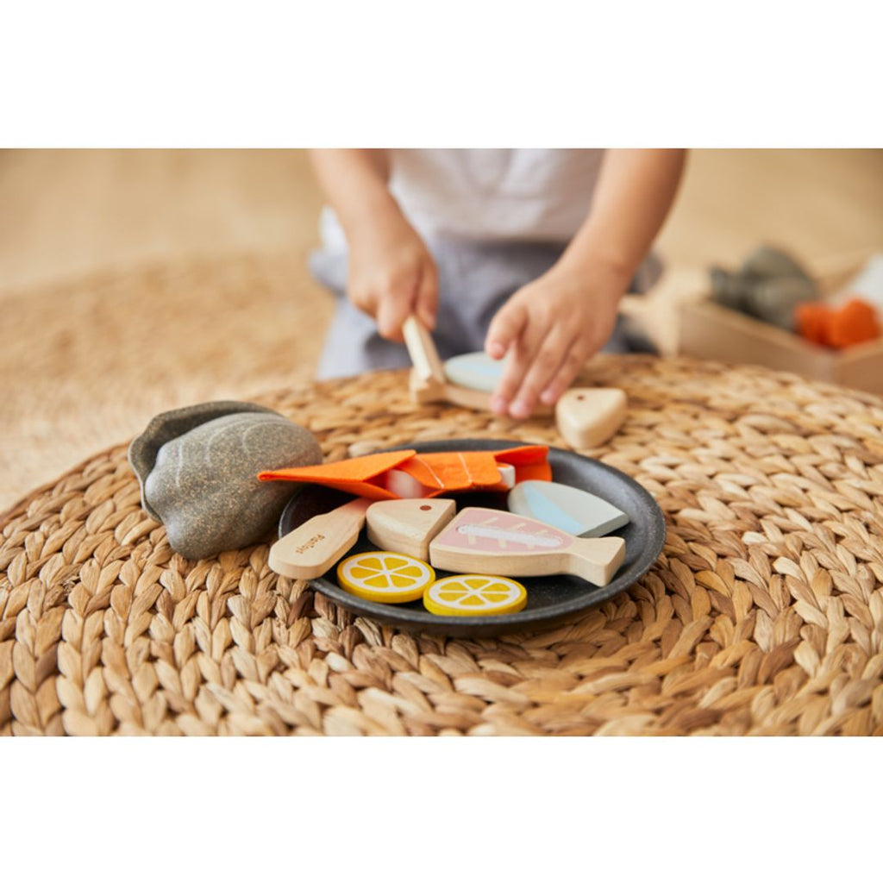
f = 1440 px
(1) What distance separates the light blue toy piece at (566, 508) from the camera?
Solution: 0.621 metres
(2) Depth reading at the gray stone clam shell toy at (217, 472)?
Solution: 0.617 metres
(3) How far would I have to move to get from the black round plate at (539, 590) to the light blue toy piece at (566, 508) in a straight line?
Solution: 0.050 metres
(4) Work out how far the spot at (7, 594) is from the camera's viewpoint.
Solution: 0.600 metres
(5) Depth of the spot at (198, 513) from the viewer?
Solution: 0.611 metres
(6) How far away from the viewer does the spot at (665, 459) sit?
Solution: 0.694 metres
(7) Please report the distance between the lens and the small wooden toy piece at (521, 547).
Solution: 0.582 metres
(8) what depth is the spot at (483, 408) at
Solution: 0.760 metres
